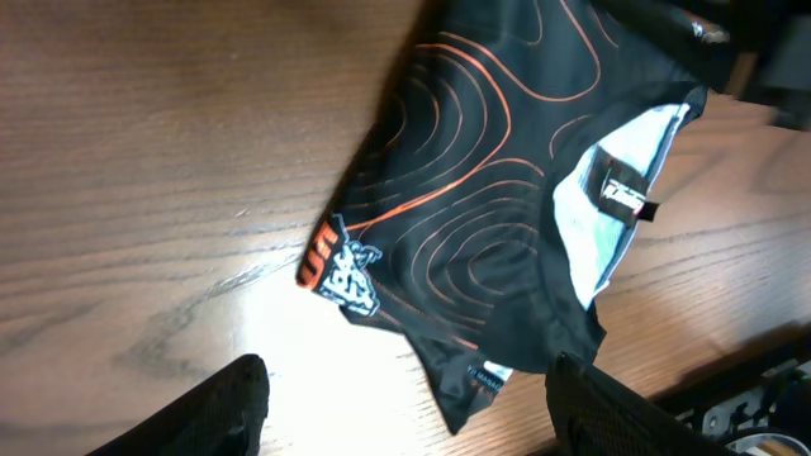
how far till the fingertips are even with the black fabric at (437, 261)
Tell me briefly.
12 centimetres along the approach axis.
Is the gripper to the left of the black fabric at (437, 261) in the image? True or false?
True
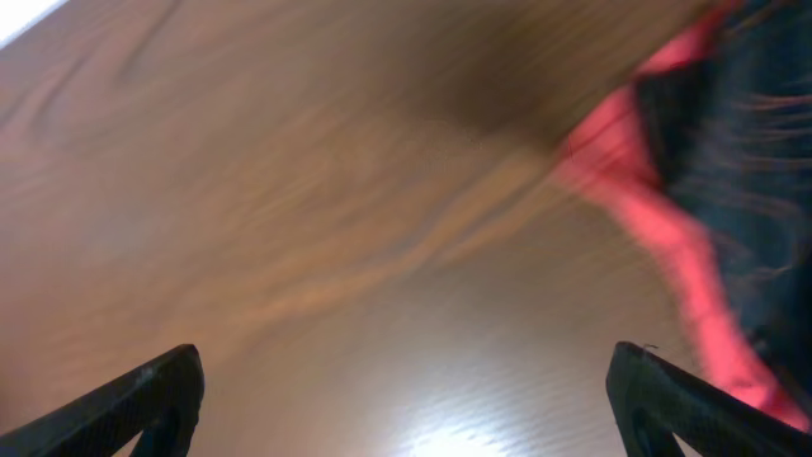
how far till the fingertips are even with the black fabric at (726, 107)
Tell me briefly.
16 centimetres along the approach axis.
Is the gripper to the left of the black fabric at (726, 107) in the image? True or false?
True
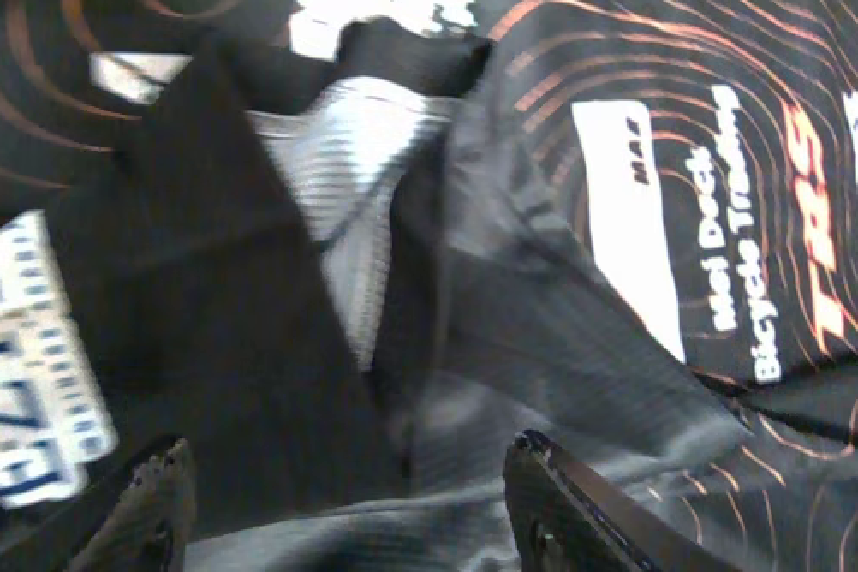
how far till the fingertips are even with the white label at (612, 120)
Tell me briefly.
10 centimetres along the approach axis.
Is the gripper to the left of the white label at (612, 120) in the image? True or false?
True
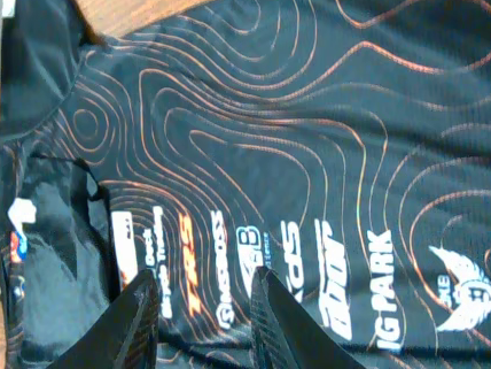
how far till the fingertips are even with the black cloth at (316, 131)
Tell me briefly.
14 centimetres along the approach axis.
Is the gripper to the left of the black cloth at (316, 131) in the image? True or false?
True
